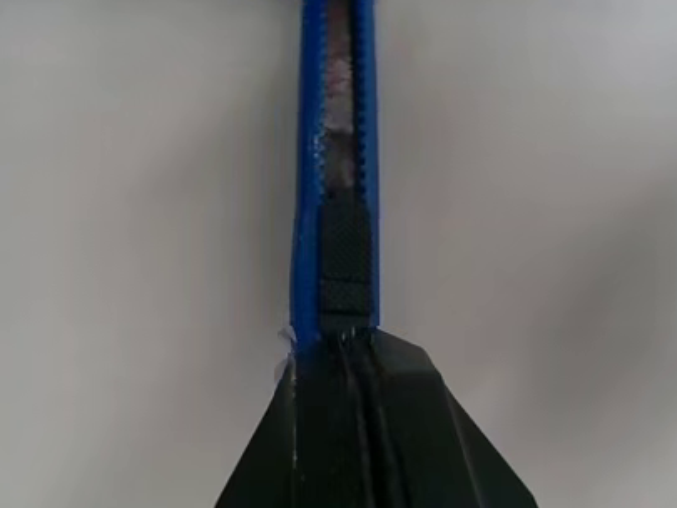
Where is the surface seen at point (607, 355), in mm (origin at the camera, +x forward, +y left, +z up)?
(125, -51, -19)

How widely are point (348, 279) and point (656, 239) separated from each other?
2.66 inches

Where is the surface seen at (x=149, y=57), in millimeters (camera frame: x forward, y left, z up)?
(128, 36, 38)

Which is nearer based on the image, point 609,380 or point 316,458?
point 316,458

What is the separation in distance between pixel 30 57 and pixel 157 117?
0.091 ft

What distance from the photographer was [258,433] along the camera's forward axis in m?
0.070

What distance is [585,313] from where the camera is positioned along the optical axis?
0.414ft

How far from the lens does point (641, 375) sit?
0.410ft

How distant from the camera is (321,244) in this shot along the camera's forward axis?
0.109m

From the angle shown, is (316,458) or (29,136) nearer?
(316,458)

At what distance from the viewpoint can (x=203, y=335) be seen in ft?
0.373

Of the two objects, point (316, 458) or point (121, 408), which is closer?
point (316, 458)

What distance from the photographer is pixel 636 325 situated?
127 mm

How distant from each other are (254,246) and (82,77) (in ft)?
0.157

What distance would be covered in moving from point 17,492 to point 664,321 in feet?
0.400

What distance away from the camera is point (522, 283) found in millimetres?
125

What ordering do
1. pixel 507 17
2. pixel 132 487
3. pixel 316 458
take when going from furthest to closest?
pixel 507 17 → pixel 132 487 → pixel 316 458

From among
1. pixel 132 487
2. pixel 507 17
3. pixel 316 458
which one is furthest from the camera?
pixel 507 17

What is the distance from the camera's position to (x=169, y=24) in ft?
0.427

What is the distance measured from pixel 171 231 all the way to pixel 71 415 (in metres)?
0.036

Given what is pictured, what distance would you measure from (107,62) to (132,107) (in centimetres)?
1.1

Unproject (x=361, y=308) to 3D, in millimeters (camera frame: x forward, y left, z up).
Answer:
(103, -4, -9)

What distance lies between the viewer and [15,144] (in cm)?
12.1
